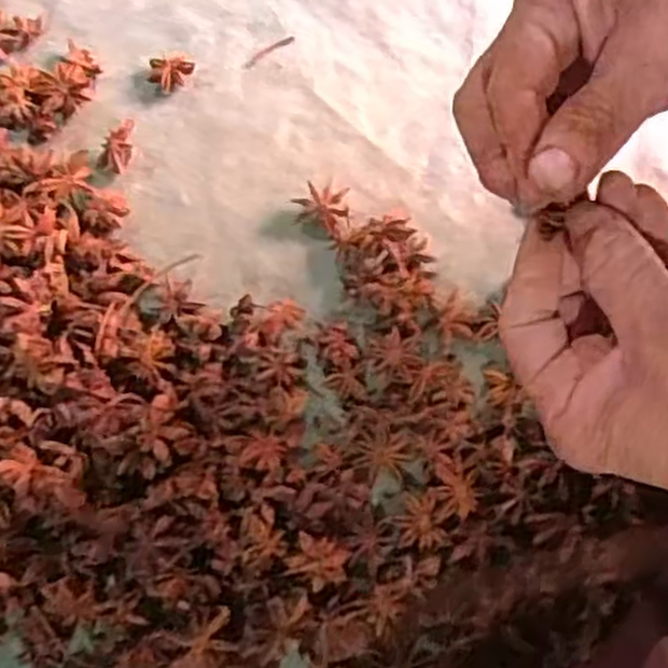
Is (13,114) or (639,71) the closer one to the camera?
(639,71)

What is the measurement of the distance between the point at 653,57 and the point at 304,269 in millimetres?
212

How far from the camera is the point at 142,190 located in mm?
442

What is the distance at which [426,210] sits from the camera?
42.4 cm

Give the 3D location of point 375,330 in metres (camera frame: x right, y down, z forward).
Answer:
(0.020, -0.002, 0.410)

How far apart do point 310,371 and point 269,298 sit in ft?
0.141

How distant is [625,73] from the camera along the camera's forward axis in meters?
0.250

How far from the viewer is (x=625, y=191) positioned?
278mm

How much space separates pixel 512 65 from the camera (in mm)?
265

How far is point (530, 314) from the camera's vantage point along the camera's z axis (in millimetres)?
287

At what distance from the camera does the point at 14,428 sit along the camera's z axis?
38.0 cm

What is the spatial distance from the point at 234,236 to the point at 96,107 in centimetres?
10.7

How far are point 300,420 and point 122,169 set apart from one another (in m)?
0.161

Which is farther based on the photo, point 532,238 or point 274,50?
point 274,50

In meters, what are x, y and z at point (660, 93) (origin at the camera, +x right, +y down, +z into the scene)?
(0.102, -0.075, 0.252)

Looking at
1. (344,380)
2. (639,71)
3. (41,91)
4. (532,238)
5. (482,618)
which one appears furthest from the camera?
(41,91)

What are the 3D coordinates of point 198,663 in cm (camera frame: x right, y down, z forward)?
(-5.4, 13.2, 35.9)

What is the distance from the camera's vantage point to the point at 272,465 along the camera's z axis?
385 mm

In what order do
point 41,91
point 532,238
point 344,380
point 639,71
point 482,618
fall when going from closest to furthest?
point 639,71 → point 532,238 → point 482,618 → point 344,380 → point 41,91

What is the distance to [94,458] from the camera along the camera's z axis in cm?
37.4

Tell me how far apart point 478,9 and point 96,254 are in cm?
24.6

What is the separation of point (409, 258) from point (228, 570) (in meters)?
0.165

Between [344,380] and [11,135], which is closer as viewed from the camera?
[344,380]
